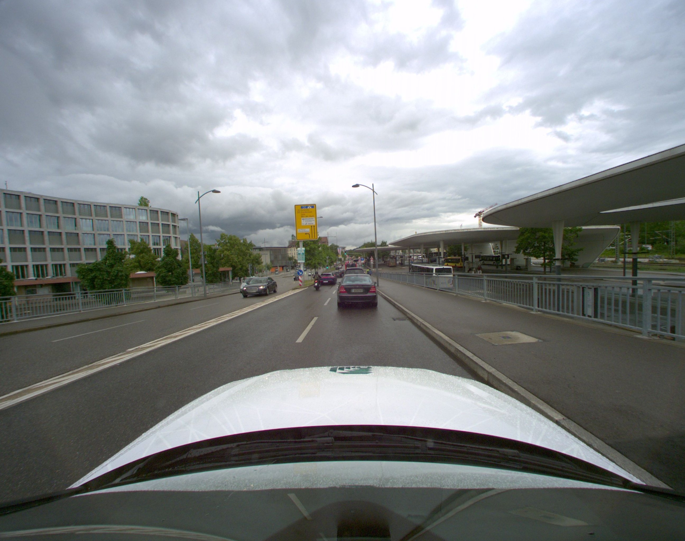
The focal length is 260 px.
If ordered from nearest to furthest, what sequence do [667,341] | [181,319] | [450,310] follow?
1. [450,310]
2. [181,319]
3. [667,341]

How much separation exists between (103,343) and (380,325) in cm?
688

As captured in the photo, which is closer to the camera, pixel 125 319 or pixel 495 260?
pixel 125 319

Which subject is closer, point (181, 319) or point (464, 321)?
point (464, 321)

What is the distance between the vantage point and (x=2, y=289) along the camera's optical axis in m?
10.4

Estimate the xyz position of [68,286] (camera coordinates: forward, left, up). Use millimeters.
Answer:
(39569, 43034, -2710)

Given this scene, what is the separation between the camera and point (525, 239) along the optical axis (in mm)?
32687

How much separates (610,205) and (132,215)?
9322 centimetres

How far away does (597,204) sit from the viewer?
12663 mm

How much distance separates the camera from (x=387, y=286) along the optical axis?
66.4 ft

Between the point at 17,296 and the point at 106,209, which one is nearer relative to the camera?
the point at 17,296

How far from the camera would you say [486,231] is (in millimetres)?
33489

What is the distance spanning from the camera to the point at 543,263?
3202 centimetres

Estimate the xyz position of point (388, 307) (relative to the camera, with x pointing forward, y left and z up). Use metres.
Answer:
(10.38, -1.67, -1.54)

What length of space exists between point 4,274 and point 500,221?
95.3 ft

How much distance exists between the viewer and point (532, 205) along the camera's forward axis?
14564mm

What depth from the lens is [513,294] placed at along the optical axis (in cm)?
772

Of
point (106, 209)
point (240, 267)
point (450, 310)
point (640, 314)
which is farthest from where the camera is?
point (106, 209)

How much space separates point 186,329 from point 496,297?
981 centimetres

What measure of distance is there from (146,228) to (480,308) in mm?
89753

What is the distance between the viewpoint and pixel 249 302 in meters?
14.7

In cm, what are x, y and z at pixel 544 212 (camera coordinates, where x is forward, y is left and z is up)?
(1555, -1195, 338)

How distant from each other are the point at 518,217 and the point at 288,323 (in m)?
17.7
